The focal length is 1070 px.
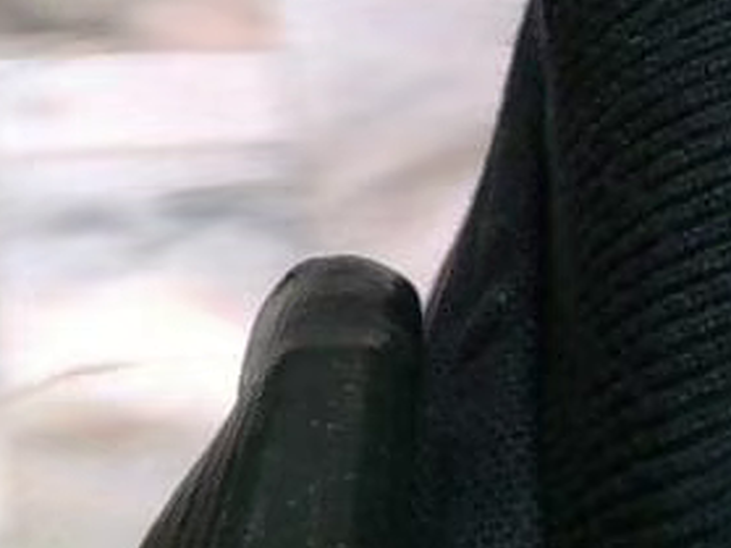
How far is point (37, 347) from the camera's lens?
0.865m

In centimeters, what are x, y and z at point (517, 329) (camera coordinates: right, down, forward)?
(1.0, 0.4, 6.7)

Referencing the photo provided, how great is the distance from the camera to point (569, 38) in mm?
62

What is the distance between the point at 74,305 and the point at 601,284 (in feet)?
2.805

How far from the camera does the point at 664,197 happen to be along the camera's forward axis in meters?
0.058

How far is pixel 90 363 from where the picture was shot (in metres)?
0.860

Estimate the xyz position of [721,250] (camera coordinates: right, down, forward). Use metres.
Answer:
(0.020, -0.001, 0.057)

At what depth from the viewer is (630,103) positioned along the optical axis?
0.195 feet

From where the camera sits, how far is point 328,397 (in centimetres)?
6.3

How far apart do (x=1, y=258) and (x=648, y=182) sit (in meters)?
0.895

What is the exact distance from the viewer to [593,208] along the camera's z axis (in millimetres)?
62

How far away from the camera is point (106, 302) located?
0.880 m

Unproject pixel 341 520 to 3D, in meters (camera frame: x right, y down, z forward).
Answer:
(-0.001, 0.012, 0.055)

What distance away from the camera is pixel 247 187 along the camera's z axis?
925 mm

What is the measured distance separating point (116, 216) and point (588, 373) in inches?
34.74

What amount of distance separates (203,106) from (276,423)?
0.928 meters
